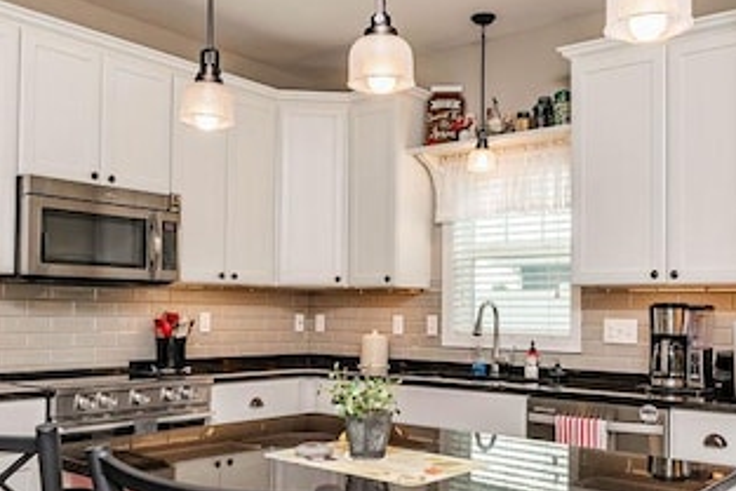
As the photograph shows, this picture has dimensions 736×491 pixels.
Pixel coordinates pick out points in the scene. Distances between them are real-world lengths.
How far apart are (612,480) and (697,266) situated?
2118 millimetres

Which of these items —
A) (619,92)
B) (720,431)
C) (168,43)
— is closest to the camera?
(720,431)

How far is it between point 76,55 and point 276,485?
2.73m

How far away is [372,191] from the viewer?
15.5 feet

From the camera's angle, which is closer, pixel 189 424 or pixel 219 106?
pixel 219 106

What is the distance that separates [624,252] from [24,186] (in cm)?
264

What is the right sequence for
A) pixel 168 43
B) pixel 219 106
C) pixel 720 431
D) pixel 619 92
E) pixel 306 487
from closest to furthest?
pixel 306 487, pixel 219 106, pixel 720 431, pixel 619 92, pixel 168 43

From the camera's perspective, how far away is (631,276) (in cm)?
383

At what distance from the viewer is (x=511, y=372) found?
14.3 ft

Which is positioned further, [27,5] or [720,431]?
[27,5]

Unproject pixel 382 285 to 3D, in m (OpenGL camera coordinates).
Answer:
(0.07, -0.23, -4.67)

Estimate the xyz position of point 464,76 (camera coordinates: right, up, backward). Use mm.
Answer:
(538, 955, -4914)

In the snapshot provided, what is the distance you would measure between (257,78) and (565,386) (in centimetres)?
267

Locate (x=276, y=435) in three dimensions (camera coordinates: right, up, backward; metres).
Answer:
(-0.25, -0.52, -2.21)

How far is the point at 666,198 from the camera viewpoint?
374cm

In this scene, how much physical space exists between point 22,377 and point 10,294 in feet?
1.26

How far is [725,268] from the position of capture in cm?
356

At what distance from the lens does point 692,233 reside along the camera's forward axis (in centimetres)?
366

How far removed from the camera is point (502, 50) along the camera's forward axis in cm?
477

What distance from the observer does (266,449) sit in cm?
199

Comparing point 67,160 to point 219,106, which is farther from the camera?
point 67,160

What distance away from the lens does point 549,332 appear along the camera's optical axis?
4.42m

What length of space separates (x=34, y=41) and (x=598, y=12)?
2.75 meters
